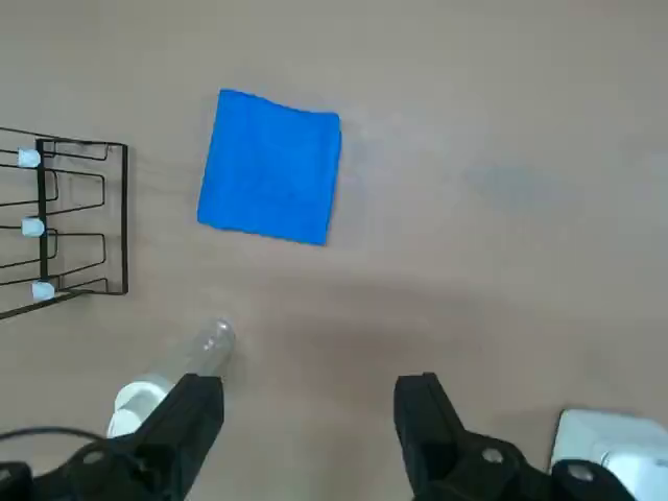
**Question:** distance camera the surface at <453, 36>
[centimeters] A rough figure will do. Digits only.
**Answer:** 56

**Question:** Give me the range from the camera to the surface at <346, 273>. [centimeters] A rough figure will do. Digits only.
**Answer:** 61

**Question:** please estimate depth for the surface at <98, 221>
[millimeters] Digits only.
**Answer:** 611

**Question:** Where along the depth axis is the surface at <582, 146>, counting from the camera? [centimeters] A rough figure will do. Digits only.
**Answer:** 57

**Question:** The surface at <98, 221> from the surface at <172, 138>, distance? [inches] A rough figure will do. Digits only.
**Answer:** 7

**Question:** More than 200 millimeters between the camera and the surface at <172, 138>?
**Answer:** Yes.

